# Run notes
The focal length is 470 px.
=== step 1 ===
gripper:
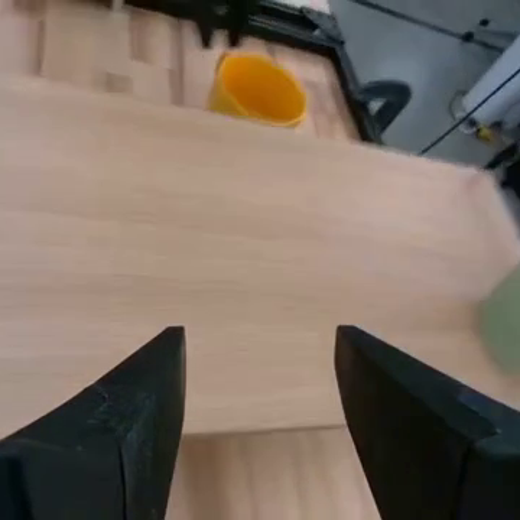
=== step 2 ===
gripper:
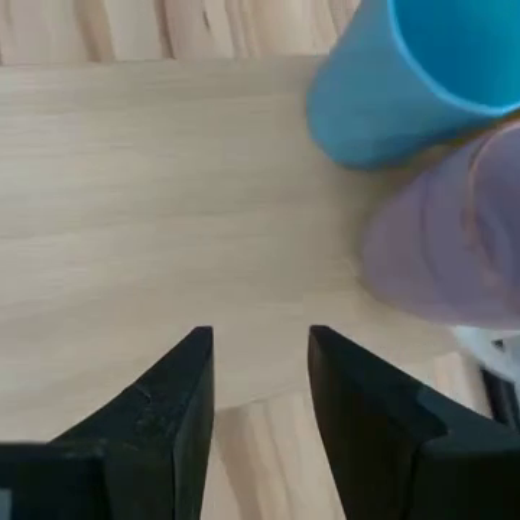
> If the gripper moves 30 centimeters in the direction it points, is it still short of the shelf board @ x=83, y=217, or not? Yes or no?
no
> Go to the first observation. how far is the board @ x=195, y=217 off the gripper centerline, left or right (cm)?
2.5 centimeters left
